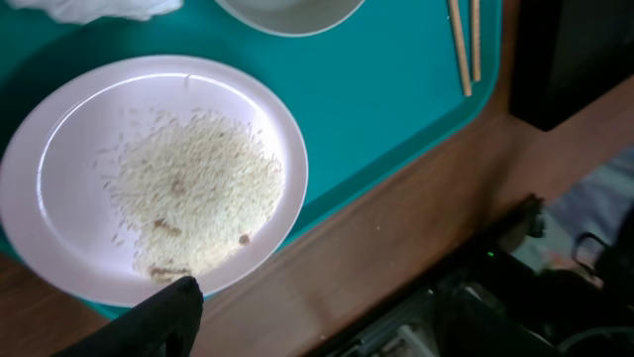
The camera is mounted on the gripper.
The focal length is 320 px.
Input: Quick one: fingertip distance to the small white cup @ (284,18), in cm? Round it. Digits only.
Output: 16
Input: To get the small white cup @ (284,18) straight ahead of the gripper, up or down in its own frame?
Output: up
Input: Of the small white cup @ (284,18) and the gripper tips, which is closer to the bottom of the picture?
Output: the gripper tips
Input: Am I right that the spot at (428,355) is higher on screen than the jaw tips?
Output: no
